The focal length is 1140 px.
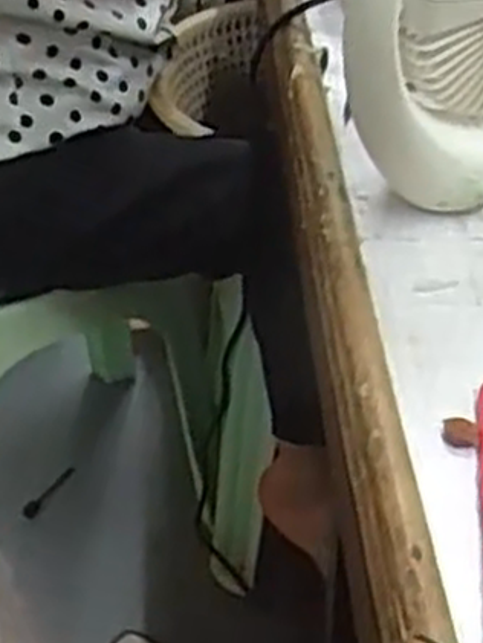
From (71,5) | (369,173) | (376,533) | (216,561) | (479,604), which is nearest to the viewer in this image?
(479,604)

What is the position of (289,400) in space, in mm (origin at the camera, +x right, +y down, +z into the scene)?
(43, 70, 1006)

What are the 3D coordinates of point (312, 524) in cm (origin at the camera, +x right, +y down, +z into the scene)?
(6.9, 19.7, 110.6)

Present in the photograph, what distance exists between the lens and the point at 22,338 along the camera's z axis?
3.463 ft

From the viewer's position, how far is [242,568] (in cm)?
126.9

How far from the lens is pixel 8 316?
1.04 meters

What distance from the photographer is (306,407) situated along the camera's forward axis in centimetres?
99.5

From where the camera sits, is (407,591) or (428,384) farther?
(428,384)

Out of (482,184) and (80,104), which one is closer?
(482,184)

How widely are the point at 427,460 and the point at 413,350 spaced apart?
6.8 cm

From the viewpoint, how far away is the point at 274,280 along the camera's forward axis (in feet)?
3.04

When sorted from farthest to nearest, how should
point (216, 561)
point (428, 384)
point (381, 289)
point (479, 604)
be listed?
1. point (216, 561)
2. point (381, 289)
3. point (428, 384)
4. point (479, 604)

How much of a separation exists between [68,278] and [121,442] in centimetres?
55.8

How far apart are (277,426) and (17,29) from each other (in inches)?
15.96

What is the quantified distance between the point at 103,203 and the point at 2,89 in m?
0.12

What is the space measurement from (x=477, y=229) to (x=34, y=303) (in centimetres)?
51.0

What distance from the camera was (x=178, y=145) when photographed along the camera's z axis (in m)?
0.95

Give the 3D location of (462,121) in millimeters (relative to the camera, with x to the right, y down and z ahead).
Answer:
(123, -111, 625)

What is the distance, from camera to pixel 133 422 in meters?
1.53

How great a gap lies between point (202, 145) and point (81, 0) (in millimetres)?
147

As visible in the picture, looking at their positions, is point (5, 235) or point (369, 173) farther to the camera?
point (5, 235)

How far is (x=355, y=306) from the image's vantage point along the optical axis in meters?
0.57

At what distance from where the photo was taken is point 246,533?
123.7 centimetres
